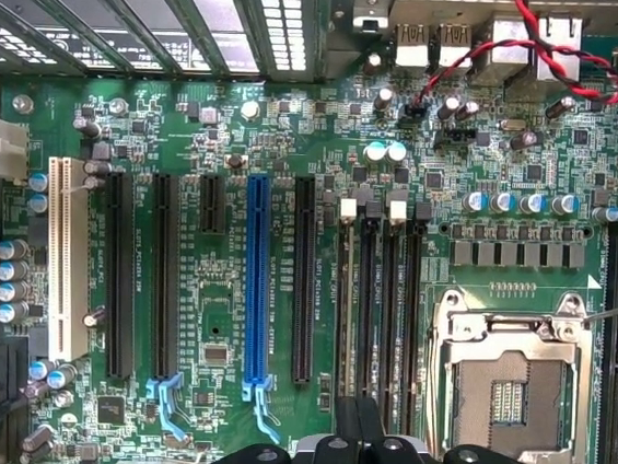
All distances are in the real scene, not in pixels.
The distance of the spot at pixel column 13, row 384 from the spot at pixel column 330, row 185 is about 16.5 centimetres.
The z-distance from the camera to the spot at pixel column 13, row 384 is 18.9 centimetres.
The camera is separated from the spot at pixel column 266, row 394 by 19.7 centimetres.
Seen from the camera, the spot at pixel column 482, row 14 lies at a depth of 16.9 centimetres.
The spot at pixel column 330, row 185 appears at a camera distance of 19.7 centimetres.
In this image, the depth of the spot at pixel column 230, row 419 is roughly 19.8 centimetres.
